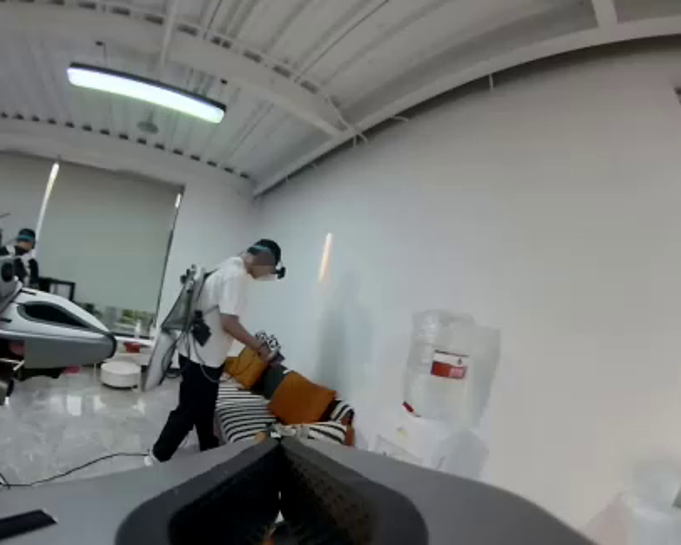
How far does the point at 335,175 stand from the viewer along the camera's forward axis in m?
2.321

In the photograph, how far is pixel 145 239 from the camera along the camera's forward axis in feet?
8.711

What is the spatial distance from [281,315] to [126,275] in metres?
2.128

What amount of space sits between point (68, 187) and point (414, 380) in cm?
405.4

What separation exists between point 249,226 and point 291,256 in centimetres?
127.3

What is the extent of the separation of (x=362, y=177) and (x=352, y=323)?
115.4cm

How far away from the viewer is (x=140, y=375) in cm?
203.7

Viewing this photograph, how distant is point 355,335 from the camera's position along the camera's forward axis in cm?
168.1

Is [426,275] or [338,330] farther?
[338,330]

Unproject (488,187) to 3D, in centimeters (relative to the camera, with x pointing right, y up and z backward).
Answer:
(77.3, 44.8, -128.0)

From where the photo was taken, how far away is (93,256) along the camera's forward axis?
7.256ft

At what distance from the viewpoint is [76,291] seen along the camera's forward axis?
2.044 meters

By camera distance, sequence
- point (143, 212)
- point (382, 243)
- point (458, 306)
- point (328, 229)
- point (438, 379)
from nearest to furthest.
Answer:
point (438, 379) → point (458, 306) → point (382, 243) → point (328, 229) → point (143, 212)

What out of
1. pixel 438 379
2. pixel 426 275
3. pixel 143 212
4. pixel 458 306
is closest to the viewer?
pixel 438 379

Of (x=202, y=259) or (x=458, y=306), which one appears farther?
(x=202, y=259)

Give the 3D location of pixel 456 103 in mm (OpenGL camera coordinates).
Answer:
(777, 1088, -1518)

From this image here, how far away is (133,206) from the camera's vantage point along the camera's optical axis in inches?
101.06

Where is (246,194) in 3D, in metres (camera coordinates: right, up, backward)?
(-1.298, 1.153, -3.434)

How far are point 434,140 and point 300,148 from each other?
1522 millimetres

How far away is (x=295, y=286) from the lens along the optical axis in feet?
7.702

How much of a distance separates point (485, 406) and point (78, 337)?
133.7 centimetres

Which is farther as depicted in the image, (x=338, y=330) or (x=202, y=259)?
(x=202, y=259)

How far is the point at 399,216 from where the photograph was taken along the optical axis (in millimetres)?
1683
